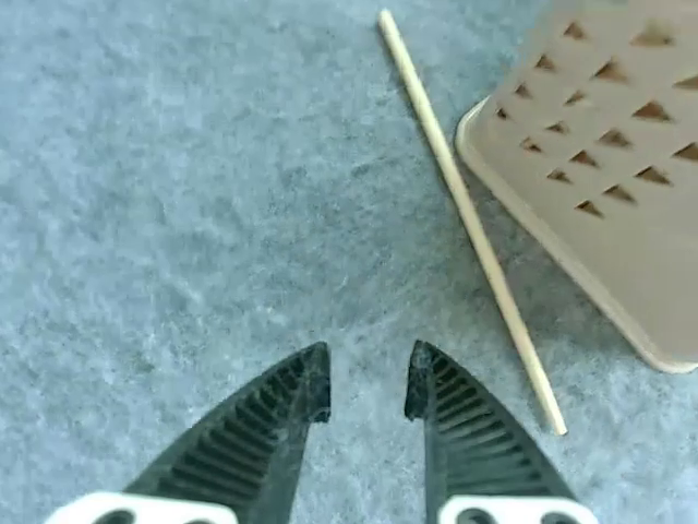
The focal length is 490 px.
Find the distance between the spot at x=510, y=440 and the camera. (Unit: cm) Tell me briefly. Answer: The spot at x=510, y=440 sits about 9.1cm away.
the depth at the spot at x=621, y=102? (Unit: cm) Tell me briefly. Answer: Its depth is about 14.4cm.
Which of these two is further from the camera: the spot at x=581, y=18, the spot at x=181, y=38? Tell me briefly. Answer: the spot at x=181, y=38
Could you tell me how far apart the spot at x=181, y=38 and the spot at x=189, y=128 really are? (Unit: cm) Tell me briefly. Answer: Looks like 4.0cm.
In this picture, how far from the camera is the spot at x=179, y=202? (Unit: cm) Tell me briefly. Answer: That's 18.1cm.
